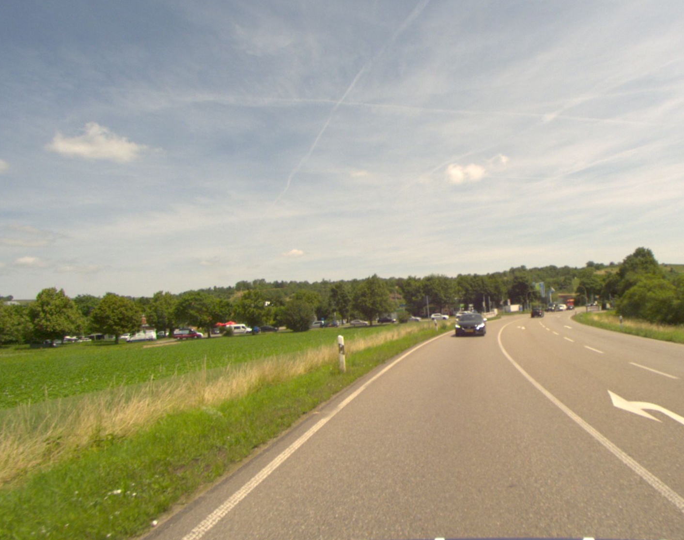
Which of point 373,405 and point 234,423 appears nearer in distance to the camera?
point 234,423

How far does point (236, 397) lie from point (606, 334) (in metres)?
22.8

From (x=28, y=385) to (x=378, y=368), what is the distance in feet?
78.3

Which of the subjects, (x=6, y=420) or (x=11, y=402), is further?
(x=11, y=402)

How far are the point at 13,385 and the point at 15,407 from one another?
418 inches

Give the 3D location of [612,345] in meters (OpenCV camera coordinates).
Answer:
(11.64, 3.17, 16.79)

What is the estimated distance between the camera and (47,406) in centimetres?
1762

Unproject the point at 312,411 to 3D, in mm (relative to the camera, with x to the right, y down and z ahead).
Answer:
(-438, 2394, 7510)

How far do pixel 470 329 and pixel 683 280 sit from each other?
2460 centimetres

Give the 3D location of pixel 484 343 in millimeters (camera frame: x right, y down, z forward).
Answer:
(7259, 3636, 21000)

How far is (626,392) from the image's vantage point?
293 inches

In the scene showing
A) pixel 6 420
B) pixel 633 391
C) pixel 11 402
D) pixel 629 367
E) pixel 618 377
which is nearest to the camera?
pixel 633 391

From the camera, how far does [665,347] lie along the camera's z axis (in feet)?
50.2

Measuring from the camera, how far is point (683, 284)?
3551cm

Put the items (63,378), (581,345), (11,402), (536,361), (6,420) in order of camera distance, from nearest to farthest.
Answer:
(536,361), (6,420), (581,345), (11,402), (63,378)

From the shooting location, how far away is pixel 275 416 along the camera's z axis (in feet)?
24.0

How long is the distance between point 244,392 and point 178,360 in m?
33.6

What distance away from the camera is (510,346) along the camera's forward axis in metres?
18.3

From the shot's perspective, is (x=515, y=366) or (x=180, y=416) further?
(x=515, y=366)

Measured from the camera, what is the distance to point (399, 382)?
10.4 metres

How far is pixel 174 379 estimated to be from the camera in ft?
77.5

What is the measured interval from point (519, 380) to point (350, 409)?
444 centimetres

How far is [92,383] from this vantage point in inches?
1042
